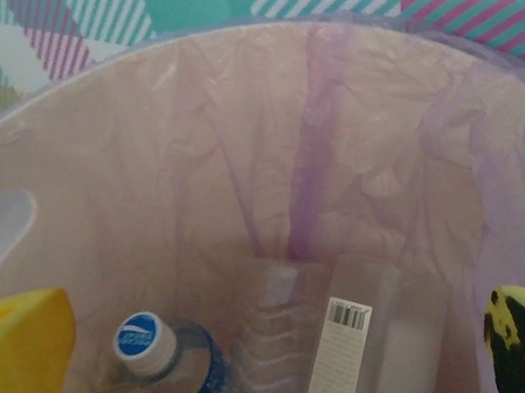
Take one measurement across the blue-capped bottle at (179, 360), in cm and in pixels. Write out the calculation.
Actual span ≈ 4.8 cm
Edge pixels: (151, 388), (209, 333)
Span in pixels = √((209 − 151)² + (388 − 333)²) = 80 px
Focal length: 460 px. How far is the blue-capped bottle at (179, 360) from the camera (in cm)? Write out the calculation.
Depth = focal length × actual span ÷ span in pixels = 460 × 4.8 ÷ 80 = 27.6 cm
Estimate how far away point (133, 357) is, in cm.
25.4
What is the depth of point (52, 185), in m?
0.24
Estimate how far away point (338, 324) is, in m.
0.26
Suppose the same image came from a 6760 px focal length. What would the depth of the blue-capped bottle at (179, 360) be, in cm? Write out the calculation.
Depth = focal length × actual span ÷ span in pixels = 6760 × 4.8 ÷ 80 = 405.6 cm
